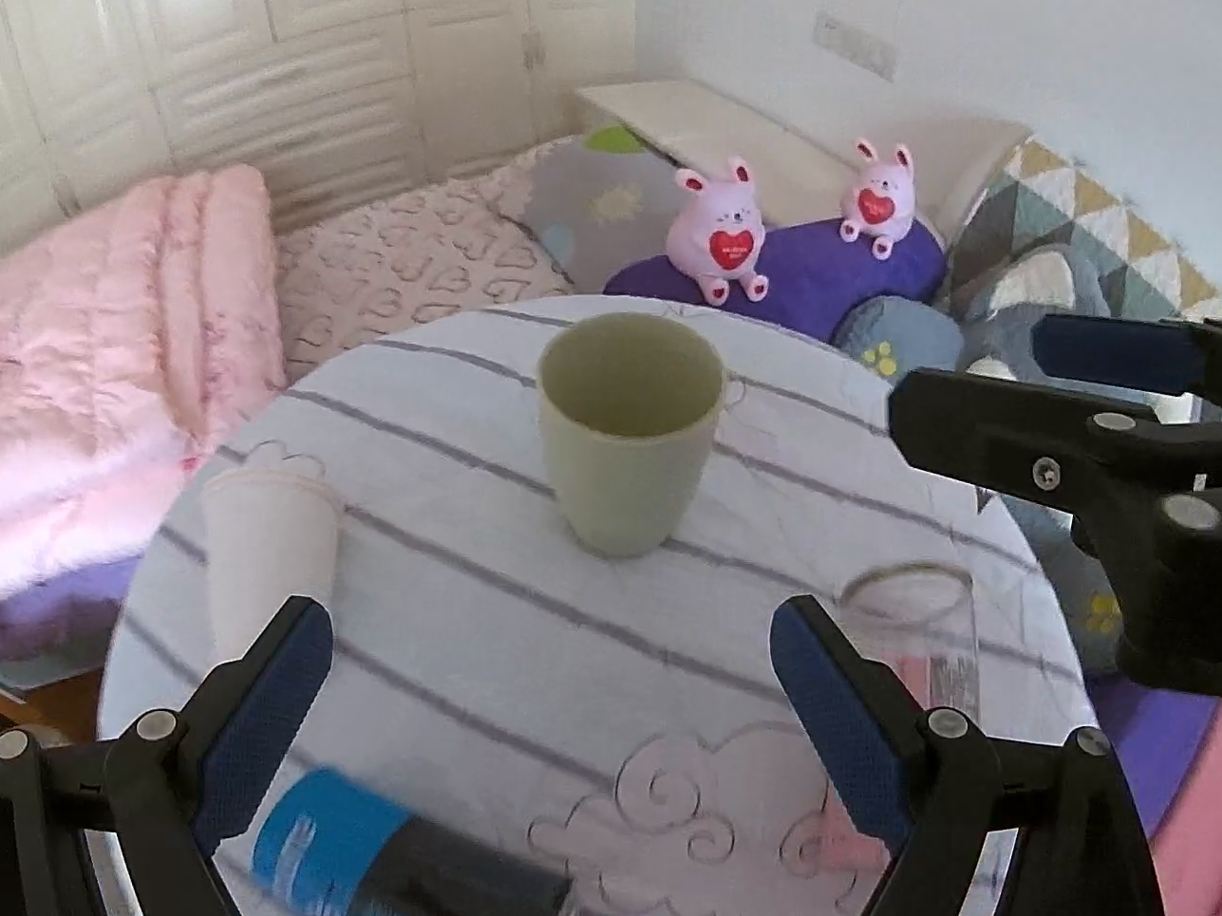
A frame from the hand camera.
**Question:** Does a tool sliding straight from the white paper cup at column 272, row 511 to the pale green cup at column 631, row 386 move toward the image's left edge?
**Answer:** No.

**Question:** In which direction, leftward or rightward from the camera, would a sideways sweep of the white paper cup at column 272, row 511 bring it into contact with the pale green cup at column 631, row 386?
**Answer:** Rightward.

